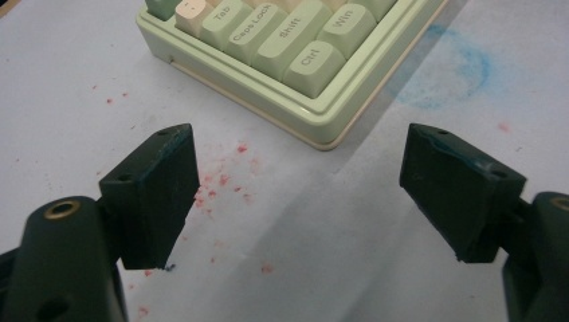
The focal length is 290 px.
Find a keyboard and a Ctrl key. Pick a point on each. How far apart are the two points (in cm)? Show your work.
Keyboard: at (301, 57), depth ≈ 12.1 cm
Ctrl key: at (318, 62), depth ≈ 11.6 cm
Gap across the image ≈ 0.8 cm
Depth gap = 12.1 − 11.6 = 0.5 cm
Distance = √(gap across the image² + depth gap²) = √(0.8² + 0.5²) = 0.9 cm
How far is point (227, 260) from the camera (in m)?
0.12
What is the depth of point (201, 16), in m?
0.15
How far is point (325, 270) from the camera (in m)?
0.11
